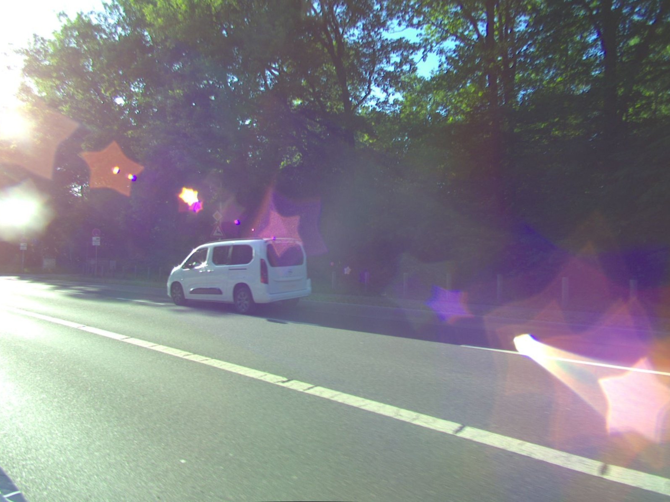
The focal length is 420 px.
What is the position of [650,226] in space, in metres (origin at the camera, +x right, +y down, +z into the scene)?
(8.88, -0.66, 12.34)

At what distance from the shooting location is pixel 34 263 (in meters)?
45.8

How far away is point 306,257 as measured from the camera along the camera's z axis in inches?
354

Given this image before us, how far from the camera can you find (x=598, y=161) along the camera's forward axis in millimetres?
15793

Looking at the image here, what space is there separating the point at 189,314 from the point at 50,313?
392 cm

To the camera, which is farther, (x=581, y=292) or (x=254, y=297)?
(x=581, y=292)

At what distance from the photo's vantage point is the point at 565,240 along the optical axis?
13.8 metres

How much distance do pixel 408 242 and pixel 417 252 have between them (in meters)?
0.90

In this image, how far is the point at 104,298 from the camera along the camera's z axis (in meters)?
14.8

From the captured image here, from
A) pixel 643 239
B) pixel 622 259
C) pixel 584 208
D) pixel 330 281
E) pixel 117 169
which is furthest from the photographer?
pixel 117 169

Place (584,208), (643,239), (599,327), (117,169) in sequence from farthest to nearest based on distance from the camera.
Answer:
(117,169), (584,208), (643,239), (599,327)

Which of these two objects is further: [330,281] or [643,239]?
[643,239]

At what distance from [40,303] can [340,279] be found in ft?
34.9

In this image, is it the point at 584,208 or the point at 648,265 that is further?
the point at 584,208

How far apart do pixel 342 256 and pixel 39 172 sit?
2939 centimetres

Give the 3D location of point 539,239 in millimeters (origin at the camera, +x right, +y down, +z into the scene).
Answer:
(6906, -373, 14635)

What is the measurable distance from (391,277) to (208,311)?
934 centimetres

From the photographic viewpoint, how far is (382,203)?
26867 mm

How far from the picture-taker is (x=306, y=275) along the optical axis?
29.3 feet

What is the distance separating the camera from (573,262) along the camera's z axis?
1338 cm

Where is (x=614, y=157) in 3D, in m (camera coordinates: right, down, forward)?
(8.89, -2.91, 13.89)

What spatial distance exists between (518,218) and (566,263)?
7.31ft

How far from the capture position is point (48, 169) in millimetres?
29840
